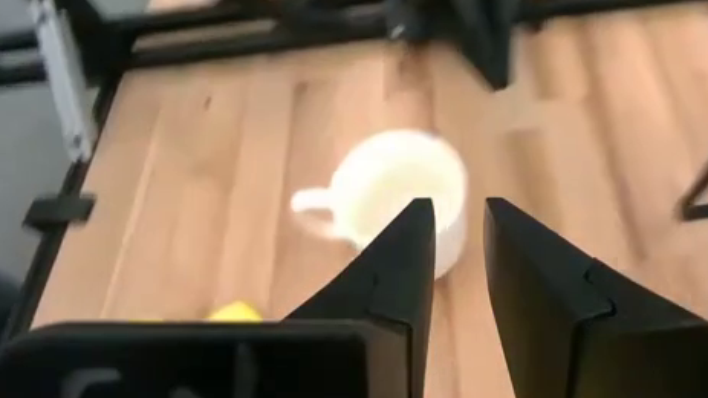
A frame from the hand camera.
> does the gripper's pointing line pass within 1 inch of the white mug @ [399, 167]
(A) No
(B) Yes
A
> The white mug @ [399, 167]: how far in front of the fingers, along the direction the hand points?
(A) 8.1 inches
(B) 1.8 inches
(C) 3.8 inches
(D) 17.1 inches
A
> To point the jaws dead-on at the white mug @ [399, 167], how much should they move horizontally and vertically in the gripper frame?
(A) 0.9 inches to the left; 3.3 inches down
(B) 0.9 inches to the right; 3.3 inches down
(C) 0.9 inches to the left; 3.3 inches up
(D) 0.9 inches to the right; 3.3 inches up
A
